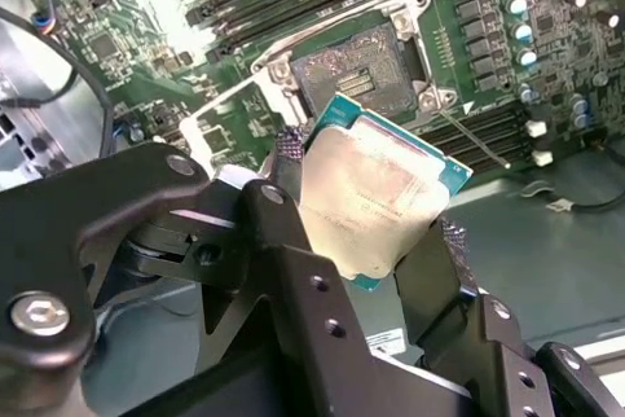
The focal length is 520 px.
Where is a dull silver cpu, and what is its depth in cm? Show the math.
Position in the image: (377, 196)
Edges: (301, 159), (424, 232)
Apparent size = √((424 − 301)² + (232 − 159)²) = 143 px
Real size ≈ 4.2 cm
Depth = focal length × real size ÷ apparent size = 520 × 4.2 ÷ 143 = 15.3 cm
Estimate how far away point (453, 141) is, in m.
0.308
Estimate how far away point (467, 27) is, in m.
0.266
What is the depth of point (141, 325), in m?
0.359
